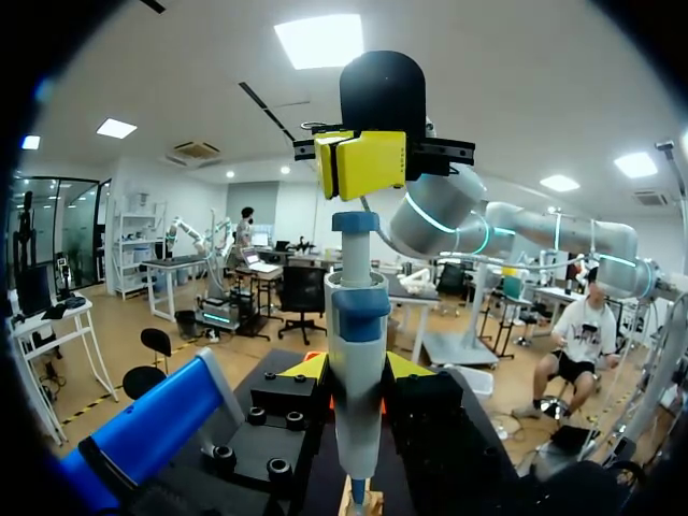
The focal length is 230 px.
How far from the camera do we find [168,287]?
212.1 centimetres

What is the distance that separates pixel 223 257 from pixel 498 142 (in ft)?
12.765

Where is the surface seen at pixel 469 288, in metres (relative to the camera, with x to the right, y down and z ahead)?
(2.144, 0.376, 3.887)

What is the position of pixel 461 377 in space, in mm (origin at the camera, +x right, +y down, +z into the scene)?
(367, 375, 657)

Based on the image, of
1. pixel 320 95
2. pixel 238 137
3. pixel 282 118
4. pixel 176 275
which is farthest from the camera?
pixel 176 275

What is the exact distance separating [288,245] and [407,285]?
337.3cm

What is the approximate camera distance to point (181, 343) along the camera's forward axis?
180.8 centimetres

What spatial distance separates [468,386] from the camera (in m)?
0.603

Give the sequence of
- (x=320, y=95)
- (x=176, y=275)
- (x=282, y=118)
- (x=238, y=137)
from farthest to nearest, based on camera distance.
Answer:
(x=176, y=275) > (x=238, y=137) > (x=282, y=118) > (x=320, y=95)

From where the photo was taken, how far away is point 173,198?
3617mm

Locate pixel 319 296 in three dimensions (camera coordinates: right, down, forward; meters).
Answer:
(-0.368, 0.294, 2.399)

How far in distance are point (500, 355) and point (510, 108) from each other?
2684 millimetres

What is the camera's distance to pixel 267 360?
679mm

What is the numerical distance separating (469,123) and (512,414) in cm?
289.1

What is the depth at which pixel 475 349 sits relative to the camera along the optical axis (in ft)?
7.238

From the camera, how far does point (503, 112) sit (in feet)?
4.938

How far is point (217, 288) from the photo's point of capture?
249.3 cm

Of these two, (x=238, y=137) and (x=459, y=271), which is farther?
(x=459, y=271)

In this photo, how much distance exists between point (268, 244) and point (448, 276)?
4164 millimetres

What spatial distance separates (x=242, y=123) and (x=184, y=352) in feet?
9.147

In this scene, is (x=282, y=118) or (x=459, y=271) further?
(x=459, y=271)

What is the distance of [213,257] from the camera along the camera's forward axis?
242.8 centimetres

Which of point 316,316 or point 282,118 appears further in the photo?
point 316,316
